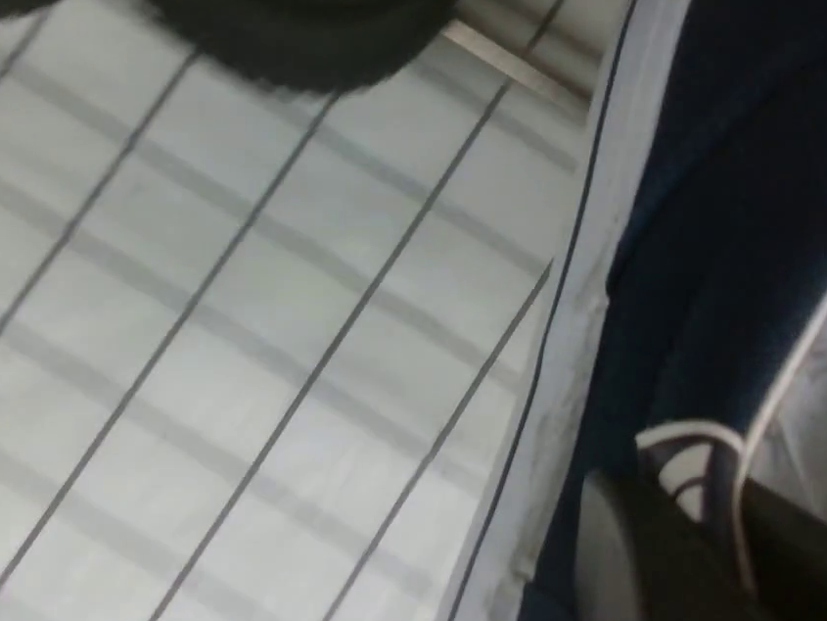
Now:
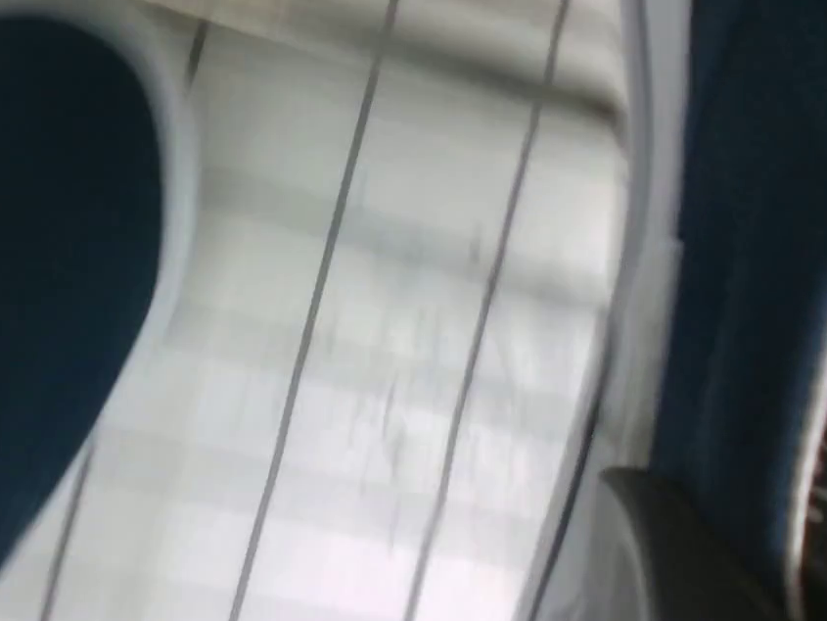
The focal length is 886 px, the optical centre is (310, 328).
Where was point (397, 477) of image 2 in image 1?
hidden
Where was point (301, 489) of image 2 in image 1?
hidden
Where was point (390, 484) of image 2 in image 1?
hidden
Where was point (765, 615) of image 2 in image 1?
on the gripper
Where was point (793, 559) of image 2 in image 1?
on the gripper
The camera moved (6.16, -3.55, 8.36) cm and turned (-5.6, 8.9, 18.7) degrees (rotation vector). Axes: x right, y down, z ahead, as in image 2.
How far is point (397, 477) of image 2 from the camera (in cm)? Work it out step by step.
Same point in image 1: hidden, so can't triangulate
Depth by eye ≈ 24.6 cm
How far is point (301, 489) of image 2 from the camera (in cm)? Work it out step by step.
Same point in image 1: hidden, so can't triangulate
Depth by eye ≈ 24.1 cm
